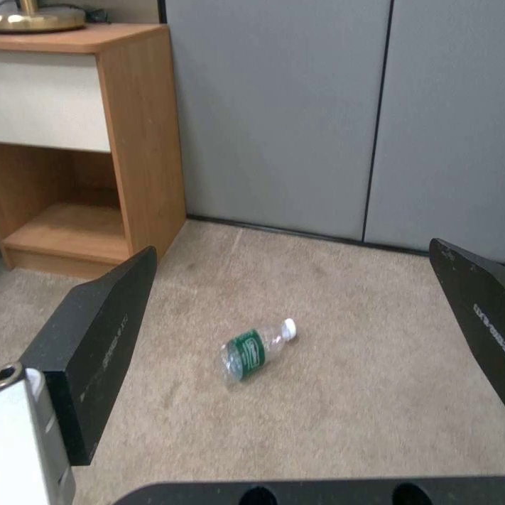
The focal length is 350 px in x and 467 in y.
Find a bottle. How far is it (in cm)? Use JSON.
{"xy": [253, 349], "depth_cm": 66.3}
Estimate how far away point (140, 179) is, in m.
0.798
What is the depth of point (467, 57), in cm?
75.7
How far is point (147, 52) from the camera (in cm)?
78.0
